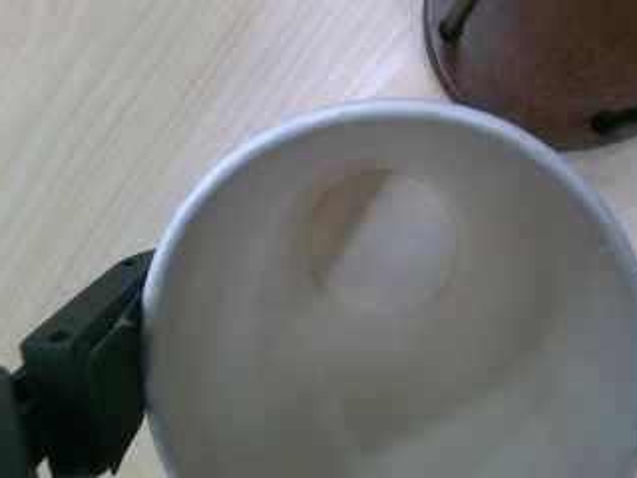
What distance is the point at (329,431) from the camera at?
99 millimeters.
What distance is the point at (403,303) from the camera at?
158 millimeters.
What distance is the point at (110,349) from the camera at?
64 millimeters.
